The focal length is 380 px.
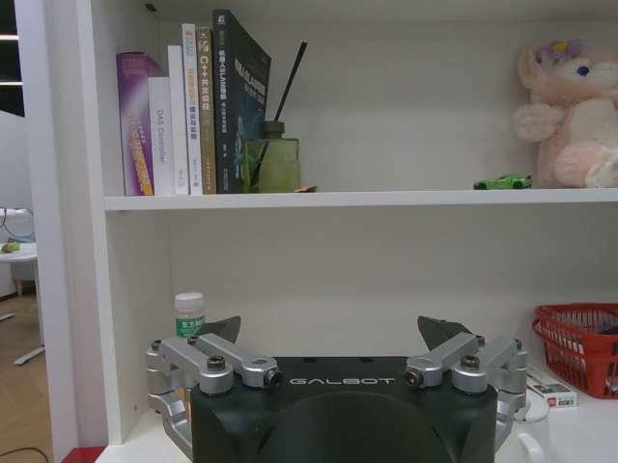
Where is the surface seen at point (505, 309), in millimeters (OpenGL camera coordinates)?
(396, -147, -767)

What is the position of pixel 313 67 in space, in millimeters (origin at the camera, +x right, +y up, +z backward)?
(6, 320, -712)

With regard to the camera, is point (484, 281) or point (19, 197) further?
point (19, 197)

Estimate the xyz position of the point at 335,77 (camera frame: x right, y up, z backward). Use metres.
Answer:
(0.048, 0.301, -0.715)

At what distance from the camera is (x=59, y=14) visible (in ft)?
2.29

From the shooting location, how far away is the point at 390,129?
727mm

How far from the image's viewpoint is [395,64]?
0.71 metres

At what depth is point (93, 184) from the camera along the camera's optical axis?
17.95 inches

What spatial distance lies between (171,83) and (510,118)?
61.1 centimetres

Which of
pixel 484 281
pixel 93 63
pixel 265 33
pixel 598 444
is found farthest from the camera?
pixel 484 281

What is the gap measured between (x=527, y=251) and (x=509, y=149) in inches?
8.08

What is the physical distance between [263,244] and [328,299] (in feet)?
0.56

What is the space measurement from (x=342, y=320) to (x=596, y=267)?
1.729ft

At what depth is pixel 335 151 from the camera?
72.9 centimetres

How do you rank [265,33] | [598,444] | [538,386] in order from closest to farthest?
[598,444] < [538,386] < [265,33]

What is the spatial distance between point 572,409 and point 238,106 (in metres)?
0.70

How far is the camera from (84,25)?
16.98 inches

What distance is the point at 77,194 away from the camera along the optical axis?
0.73 m

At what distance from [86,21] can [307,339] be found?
0.62 metres

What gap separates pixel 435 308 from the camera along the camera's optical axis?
763mm

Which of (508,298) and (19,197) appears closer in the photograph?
(508,298)

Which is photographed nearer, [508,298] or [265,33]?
[265,33]

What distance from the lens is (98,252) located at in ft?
1.63
